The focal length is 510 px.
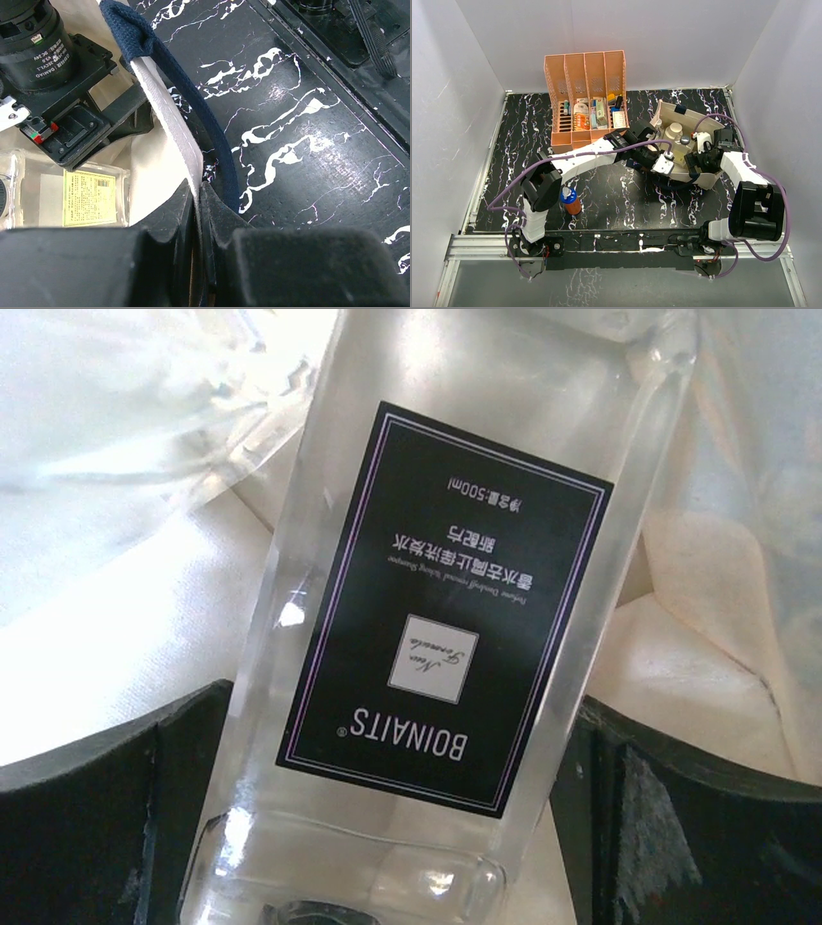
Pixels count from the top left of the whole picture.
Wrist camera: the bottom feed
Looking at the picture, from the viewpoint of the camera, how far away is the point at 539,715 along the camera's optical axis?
0.393ft

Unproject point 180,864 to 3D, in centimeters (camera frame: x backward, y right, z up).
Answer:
(-11.0, -5.1, -5.3)

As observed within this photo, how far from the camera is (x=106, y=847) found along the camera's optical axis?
0.08 m

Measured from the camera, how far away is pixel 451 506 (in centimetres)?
11.2

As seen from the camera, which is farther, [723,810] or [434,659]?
[434,659]

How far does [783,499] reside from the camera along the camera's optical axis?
0.15m

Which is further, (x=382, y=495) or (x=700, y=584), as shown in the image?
(x=700, y=584)

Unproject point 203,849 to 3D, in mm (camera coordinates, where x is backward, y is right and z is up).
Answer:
(-122, -51, -55)

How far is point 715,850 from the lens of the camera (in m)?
0.07

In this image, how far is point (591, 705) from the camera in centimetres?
11.3

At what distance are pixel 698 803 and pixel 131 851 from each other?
93 mm

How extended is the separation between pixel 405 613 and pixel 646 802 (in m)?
0.06

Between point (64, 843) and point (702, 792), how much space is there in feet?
0.29

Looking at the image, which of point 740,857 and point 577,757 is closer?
point 740,857

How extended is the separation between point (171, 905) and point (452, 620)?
8.6 centimetres

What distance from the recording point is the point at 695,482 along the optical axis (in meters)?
0.15

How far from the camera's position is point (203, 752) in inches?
4.82
